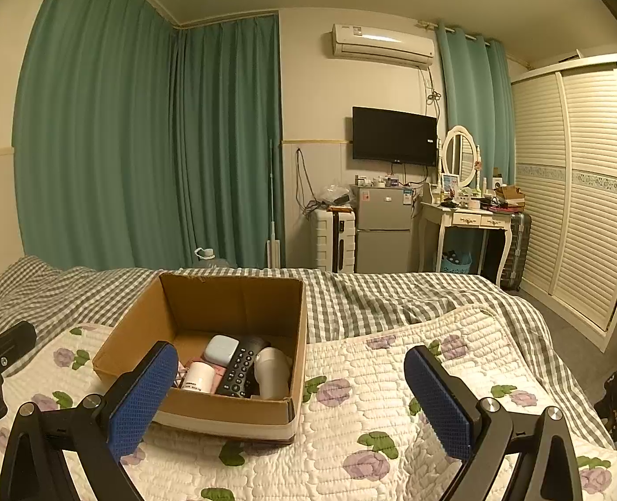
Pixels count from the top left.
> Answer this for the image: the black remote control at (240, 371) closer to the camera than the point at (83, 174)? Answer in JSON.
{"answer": true}
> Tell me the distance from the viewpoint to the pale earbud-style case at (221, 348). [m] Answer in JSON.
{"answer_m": 0.35}
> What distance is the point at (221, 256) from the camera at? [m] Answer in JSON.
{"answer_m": 2.32}
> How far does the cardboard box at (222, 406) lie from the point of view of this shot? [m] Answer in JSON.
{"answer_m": 0.20}
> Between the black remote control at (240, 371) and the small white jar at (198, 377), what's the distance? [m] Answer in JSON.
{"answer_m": 0.06}
